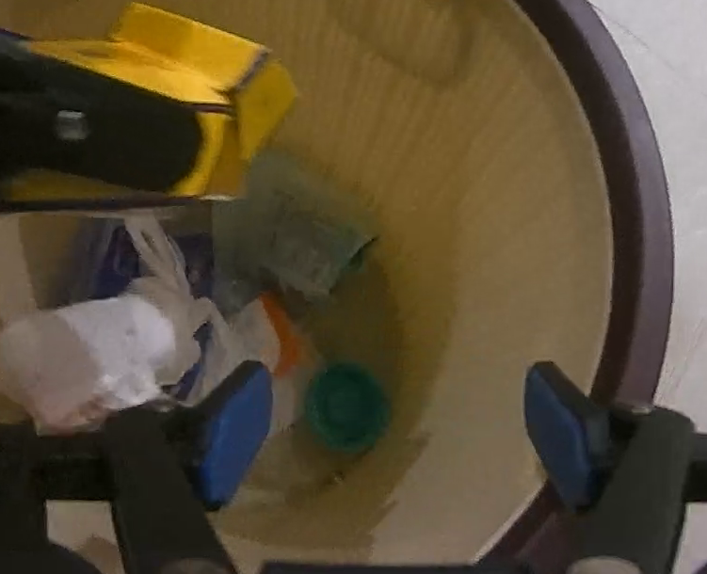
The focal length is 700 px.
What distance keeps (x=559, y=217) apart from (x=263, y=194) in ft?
0.649

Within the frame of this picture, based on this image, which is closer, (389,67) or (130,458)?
(130,458)

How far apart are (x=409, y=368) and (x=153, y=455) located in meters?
0.303

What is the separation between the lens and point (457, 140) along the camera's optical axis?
0.263 meters

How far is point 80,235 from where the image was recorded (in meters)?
0.352

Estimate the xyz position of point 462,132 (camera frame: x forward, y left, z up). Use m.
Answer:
(0.257, -0.041, 0.058)

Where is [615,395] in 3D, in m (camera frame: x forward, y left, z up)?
(0.160, -0.063, -0.027)

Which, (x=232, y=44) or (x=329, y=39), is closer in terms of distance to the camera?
(x=232, y=44)

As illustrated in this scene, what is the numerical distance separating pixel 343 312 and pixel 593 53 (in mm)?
235

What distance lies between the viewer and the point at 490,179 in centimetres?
25.4

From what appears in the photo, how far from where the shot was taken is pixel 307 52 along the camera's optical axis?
279 mm

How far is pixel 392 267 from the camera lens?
1.219 ft

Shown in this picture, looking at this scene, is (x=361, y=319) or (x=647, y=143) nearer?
(x=647, y=143)

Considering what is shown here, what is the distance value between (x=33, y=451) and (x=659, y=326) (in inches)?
5.67

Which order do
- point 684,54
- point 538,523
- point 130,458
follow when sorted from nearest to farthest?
point 130,458 < point 538,523 < point 684,54

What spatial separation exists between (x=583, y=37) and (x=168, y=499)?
0.166m

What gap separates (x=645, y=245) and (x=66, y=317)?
22.4 cm

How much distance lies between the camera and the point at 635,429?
0.092 meters

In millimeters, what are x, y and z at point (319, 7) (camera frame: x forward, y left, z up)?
(253, 14, 107)

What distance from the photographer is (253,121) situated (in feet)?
0.561

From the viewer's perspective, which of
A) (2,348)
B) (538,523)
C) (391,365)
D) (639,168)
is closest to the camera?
(538,523)

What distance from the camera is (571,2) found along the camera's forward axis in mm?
184

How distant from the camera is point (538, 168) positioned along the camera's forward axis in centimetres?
21.9
